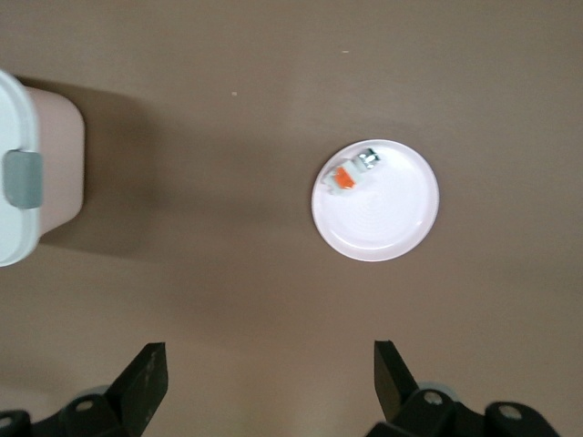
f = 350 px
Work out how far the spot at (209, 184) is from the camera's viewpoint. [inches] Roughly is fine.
About 21 in.
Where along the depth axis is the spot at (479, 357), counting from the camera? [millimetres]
Its depth is about 595 mm.
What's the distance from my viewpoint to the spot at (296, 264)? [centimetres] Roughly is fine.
The depth is 57 cm.
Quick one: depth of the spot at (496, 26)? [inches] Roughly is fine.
Looks like 19 in.
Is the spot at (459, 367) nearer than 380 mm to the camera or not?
No.
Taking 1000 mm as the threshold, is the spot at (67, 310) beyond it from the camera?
No.
